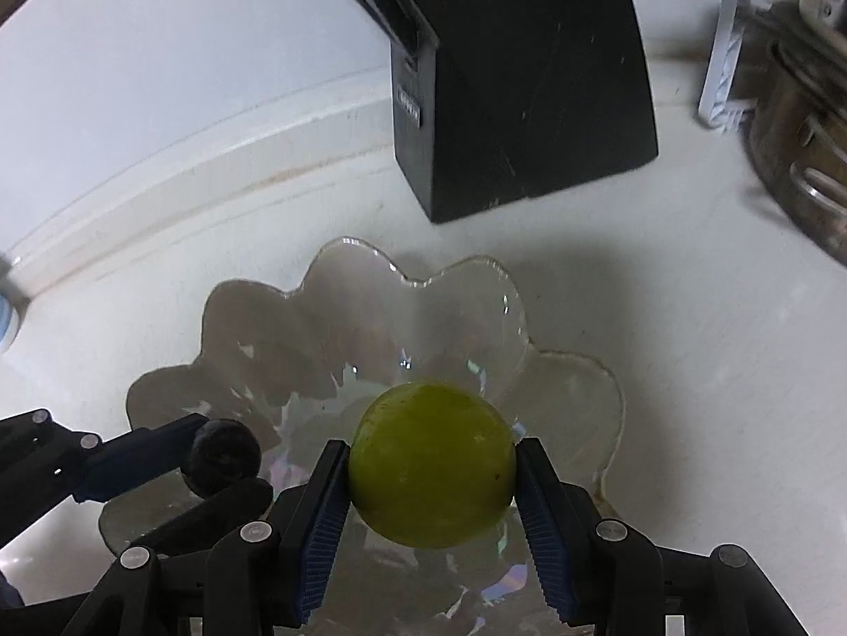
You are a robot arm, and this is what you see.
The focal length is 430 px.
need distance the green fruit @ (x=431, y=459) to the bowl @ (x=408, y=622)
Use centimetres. Approximately 9.1 cm.
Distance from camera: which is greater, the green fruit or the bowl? The bowl.
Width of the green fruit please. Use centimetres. Approximately 4.4 cm.
